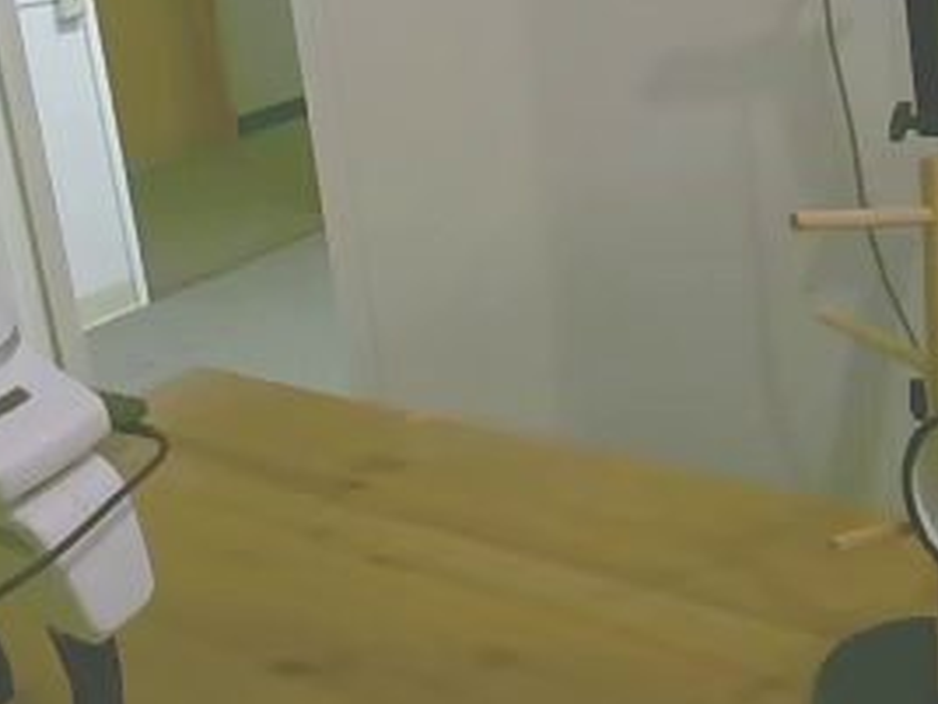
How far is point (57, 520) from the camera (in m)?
0.589
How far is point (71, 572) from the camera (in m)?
0.591
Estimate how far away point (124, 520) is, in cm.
61.2
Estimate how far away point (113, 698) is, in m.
0.676
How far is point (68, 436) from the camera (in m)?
0.597
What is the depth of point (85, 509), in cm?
59.8
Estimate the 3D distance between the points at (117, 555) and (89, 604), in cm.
2.4
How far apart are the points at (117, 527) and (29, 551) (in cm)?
4.2
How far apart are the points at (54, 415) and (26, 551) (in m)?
0.066
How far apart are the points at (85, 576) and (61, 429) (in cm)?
6.4
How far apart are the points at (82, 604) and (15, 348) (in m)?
0.119
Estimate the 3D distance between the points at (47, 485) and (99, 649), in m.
0.110
